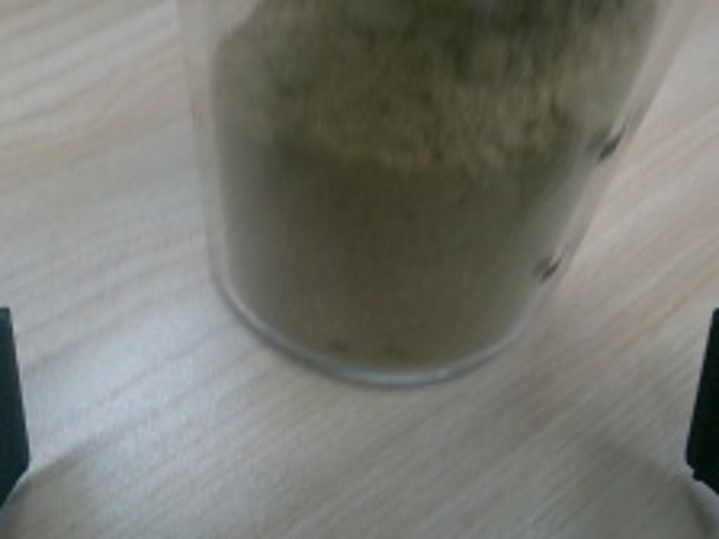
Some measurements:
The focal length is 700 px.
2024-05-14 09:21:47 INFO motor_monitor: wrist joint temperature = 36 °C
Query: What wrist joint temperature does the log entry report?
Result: The log entry reports a wrist joint temperature of 36 °C.
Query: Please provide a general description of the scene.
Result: A clear, cylindrical container partly filled with a brownish-green powder stands on a surface with a light wood grain. The dark tips of a gripper are visible at the left and right edges, and the image is somewhat blurred.
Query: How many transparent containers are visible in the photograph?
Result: There is one transparent container visible.
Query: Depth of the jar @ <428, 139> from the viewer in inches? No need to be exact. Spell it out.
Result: Three inches
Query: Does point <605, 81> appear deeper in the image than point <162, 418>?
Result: No
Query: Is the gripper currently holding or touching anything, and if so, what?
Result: The gripper does not appear to be holding or touching anything.
